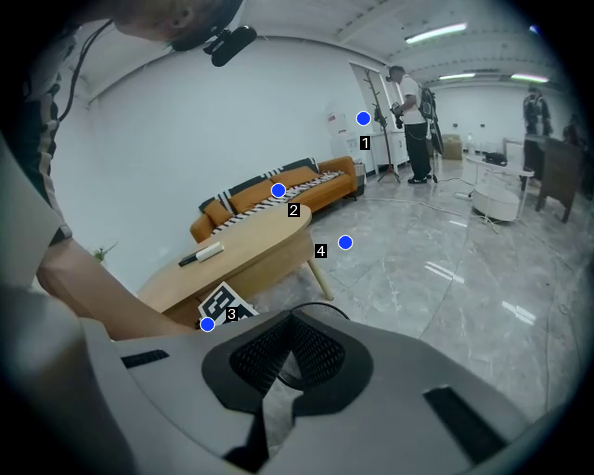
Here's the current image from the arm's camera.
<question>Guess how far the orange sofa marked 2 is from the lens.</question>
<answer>1.36 meters</answer>
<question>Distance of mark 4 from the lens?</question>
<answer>1.02 meters</answer>
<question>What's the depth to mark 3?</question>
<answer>0.17 meters</answer>
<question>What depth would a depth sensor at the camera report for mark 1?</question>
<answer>1.94 meters</answer>
